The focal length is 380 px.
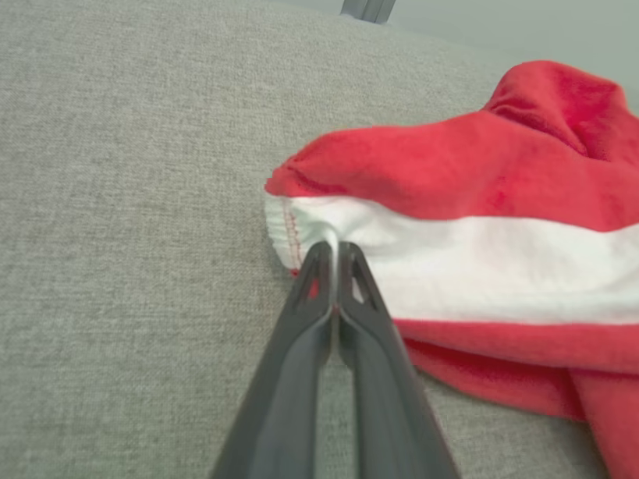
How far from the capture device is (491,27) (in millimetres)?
594

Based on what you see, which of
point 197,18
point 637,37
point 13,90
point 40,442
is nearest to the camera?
point 40,442

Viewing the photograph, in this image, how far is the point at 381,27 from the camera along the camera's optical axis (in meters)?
0.276

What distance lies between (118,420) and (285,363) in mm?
59

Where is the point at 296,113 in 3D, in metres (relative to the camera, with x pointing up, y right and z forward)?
(0.060, -0.011, 0.180)

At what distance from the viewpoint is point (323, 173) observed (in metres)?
0.102

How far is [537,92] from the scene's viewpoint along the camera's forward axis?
16.0cm

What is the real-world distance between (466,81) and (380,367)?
241 millimetres

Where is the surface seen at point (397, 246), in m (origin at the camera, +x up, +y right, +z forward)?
(-0.002, 0.022, 0.107)

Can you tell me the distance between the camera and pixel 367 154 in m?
0.098

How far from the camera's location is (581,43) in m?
0.632

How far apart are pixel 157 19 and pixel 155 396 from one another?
193 mm

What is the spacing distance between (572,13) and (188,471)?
0.780 meters

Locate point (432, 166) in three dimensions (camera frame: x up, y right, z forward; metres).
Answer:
(0.019, 0.030, 0.101)

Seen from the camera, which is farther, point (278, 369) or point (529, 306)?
point (529, 306)

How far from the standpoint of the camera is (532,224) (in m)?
0.109

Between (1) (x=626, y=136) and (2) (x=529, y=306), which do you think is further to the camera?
(1) (x=626, y=136)

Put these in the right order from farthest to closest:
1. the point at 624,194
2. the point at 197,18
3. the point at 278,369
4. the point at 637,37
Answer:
1. the point at 637,37
2. the point at 197,18
3. the point at 624,194
4. the point at 278,369

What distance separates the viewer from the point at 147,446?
0.313ft

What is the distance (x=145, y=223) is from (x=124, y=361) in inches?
1.81

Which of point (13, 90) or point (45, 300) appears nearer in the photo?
point (45, 300)

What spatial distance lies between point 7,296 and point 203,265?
0.176 feet

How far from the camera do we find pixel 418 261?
108mm
